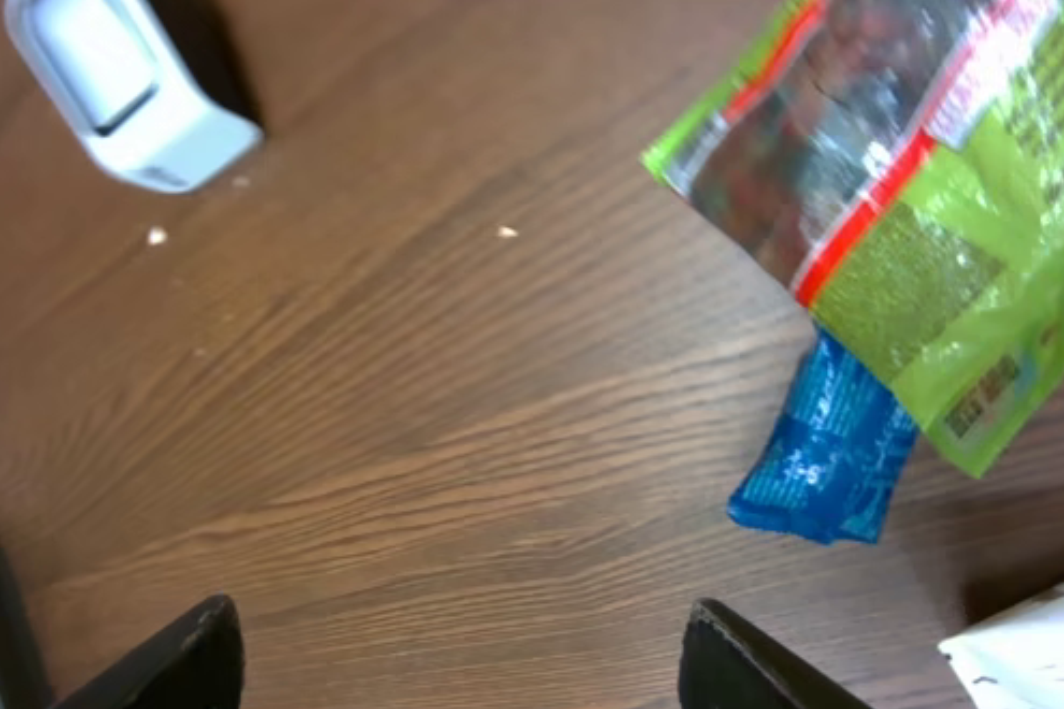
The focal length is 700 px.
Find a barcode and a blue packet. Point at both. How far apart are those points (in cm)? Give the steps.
Barcode: pixel (1002, 374), depth ≈ 22.6 cm
Blue packet: pixel (815, 490), depth ≈ 28.1 cm
Difference in the image plane ≈ 5.7 cm
Depth difference = 28.1 - 22.6 = 5.5 cm
Straight-line distance = √(difference in the image plane² + depth difference²) = √(5.7² + 5.5²) = 7.9 cm
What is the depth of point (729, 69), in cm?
30.5
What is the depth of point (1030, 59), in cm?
19.1
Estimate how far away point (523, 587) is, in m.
0.386
